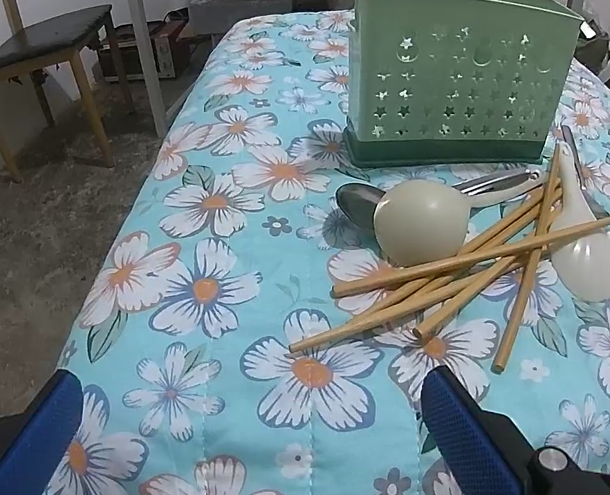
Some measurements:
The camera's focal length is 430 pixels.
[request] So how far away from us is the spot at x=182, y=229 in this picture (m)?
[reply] 0.269
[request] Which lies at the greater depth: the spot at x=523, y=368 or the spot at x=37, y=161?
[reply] spot at x=37, y=161
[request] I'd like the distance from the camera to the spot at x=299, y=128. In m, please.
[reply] 0.359
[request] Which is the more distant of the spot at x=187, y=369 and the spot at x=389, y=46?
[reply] spot at x=389, y=46
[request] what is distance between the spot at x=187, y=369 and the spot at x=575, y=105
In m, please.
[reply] 0.499
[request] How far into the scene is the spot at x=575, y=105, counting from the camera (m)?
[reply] 0.416
